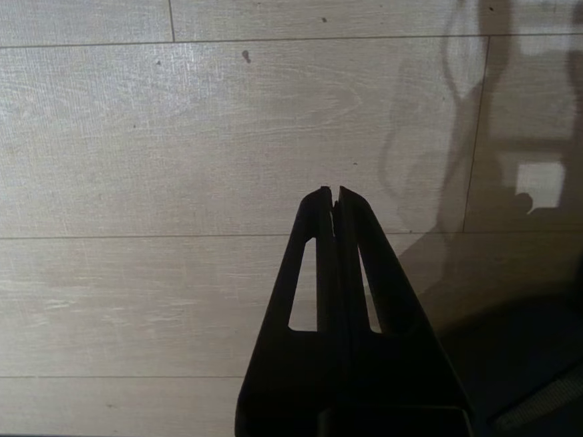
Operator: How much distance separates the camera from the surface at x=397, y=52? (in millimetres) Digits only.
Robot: 395
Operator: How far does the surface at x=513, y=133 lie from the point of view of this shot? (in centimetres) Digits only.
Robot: 42.0
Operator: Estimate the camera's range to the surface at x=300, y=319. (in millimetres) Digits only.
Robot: 508
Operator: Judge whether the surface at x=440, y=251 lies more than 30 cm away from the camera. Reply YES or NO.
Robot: YES
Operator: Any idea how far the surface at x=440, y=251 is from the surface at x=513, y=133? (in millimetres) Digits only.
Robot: 140
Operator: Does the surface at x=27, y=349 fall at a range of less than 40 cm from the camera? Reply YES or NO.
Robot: NO
